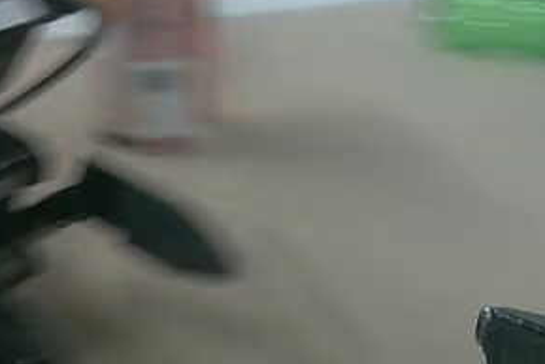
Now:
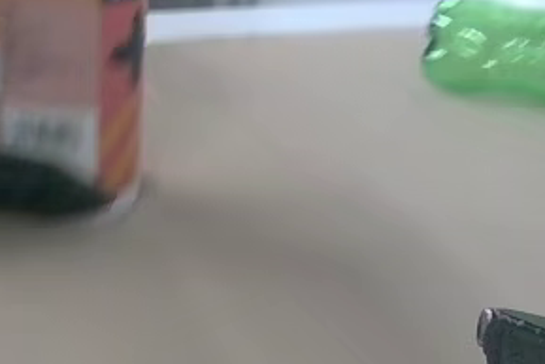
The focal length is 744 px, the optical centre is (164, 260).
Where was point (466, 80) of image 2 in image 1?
[474, 41]
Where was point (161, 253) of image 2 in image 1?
[221, 197]
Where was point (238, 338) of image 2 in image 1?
[292, 254]
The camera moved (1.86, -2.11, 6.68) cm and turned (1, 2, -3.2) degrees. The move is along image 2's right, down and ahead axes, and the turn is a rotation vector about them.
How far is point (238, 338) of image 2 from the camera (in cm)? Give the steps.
In image 1: (292, 254)
Lens distortion: small
With the camera's turn undone = (292, 254) rotated by (-1, -2, 3.2) degrees = (265, 273)
Disparity in y = 273 - 338 = -65 px
Pixels from centre = 273 - 260 = 13 px
Depth = (focal length · move down - pixels from centre · move ahead) / disparity = (744 · (-2.11) - 13 · 6.68) / (-65) = (-1569.84 - 86.84) / (-65) = -1656.68 / (-65) = 25.5 cm
